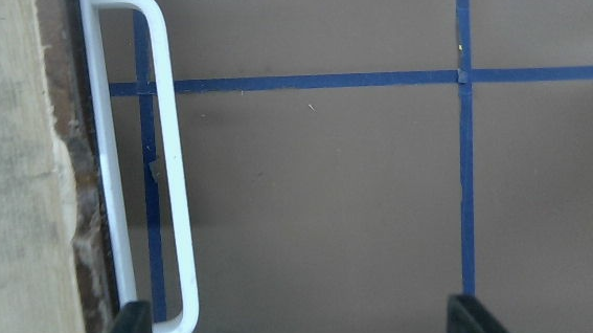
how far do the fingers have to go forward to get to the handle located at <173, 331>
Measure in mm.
59 millimetres

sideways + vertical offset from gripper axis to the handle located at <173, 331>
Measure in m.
0.053 metres to the left, 0.041 metres down

